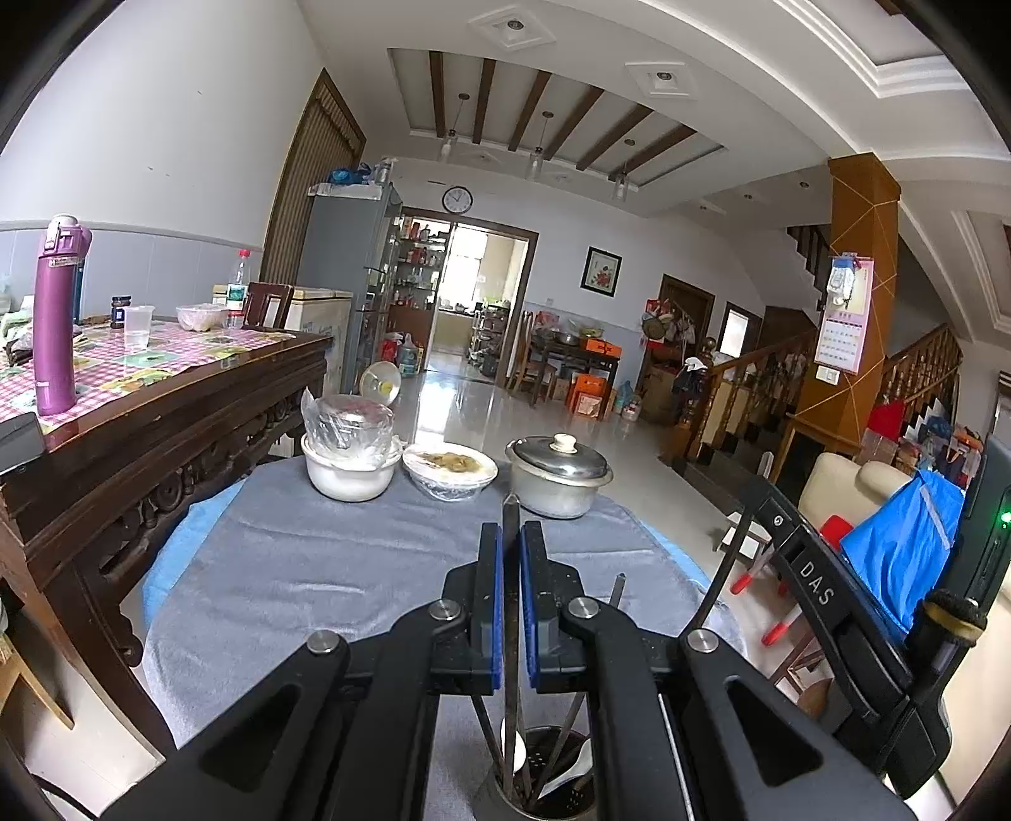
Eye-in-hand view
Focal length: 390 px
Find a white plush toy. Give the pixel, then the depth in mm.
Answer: White plush toy not found
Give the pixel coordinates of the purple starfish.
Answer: No purple starfish visible
At which pixel can you see a covered dish, and how far away, in mm?
Answer: (x=449, y=474), 757 millimeters
Where in the image do you see a grey cloth, and how far from the camera (in mm)?
Answer: (x=304, y=569), 428 millimeters
